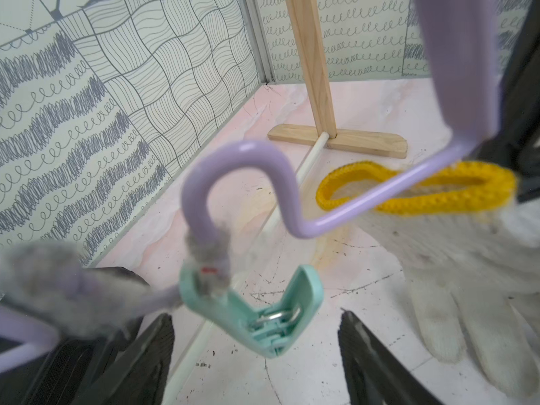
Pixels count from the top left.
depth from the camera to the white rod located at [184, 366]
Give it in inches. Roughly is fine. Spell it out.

eight inches

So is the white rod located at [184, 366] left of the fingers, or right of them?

left

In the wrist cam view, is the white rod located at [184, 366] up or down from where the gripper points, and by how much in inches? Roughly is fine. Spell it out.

down by five inches

